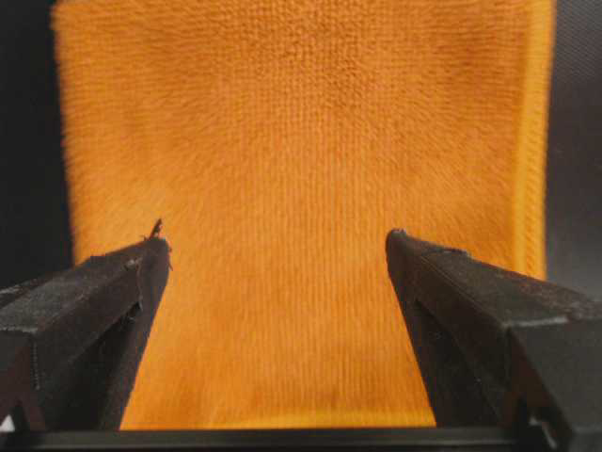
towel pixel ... [292, 141]
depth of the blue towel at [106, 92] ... Not visible.
